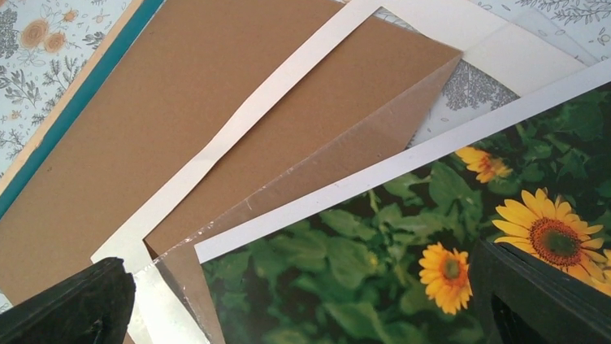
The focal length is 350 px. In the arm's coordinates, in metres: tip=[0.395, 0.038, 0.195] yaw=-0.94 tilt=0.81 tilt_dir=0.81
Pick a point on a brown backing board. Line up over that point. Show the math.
Brown backing board: pixel (236, 18)
Going straight down, the gripper lands at: (347, 277)
Error right in the image ≈ -0.099 m
Error up in the image ≈ 0.249 m
Image right, in the arm's axes = (cos(yaw), sin(yaw)) = (cos(-0.94), sin(-0.94)) = (0.590, -0.808)
Image up, in the arm's axes = (-sin(yaw), cos(yaw)) = (0.808, 0.590)
Move = error right × image right + error up × image up = -0.099 × (0.590, -0.808) + 0.249 × (0.808, 0.590) = (0.143, 0.227) m
Target = tip + move = (0.395, 0.038) + (0.143, 0.227) = (0.538, 0.265) m
Length of the move = √(0.143² + 0.227²) = 0.268 m
Lined up before moving (within 0.02 m)? 0.268 ≥ 0.02, so no
